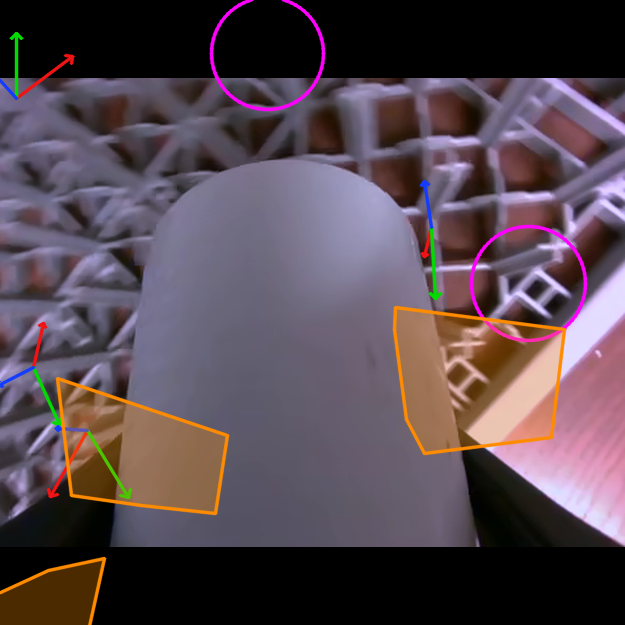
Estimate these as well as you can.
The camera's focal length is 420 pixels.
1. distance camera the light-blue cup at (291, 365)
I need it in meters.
0.07 metres
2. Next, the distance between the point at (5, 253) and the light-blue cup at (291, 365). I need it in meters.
0.33 metres
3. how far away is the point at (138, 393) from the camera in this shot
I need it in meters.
0.08 metres
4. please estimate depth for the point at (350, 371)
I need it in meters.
0.07 metres
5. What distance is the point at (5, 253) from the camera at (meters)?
0.30 metres
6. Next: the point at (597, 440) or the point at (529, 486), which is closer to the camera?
the point at (529, 486)
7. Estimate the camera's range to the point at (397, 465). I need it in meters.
0.07 metres
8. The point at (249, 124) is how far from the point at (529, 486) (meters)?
0.25 metres
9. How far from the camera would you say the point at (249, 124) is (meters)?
0.26 metres
